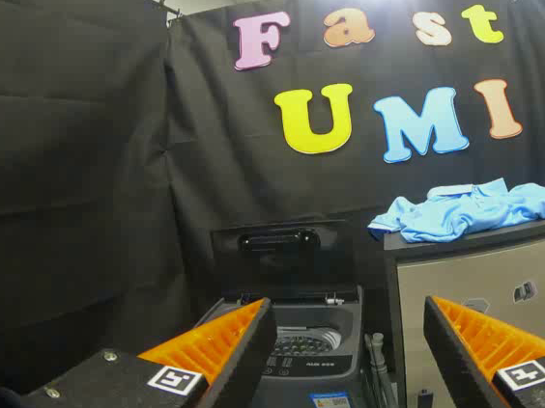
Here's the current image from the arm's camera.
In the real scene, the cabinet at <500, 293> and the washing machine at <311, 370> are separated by 36.7 centimetres, point to point.
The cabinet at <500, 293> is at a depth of 39.9 centimetres.
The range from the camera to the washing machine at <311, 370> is 51.0 centimetres.
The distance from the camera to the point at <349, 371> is 48.9 centimetres.
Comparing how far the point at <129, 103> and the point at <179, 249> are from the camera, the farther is the point at <179, 249>.
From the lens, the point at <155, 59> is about 103.6 centimetres away.
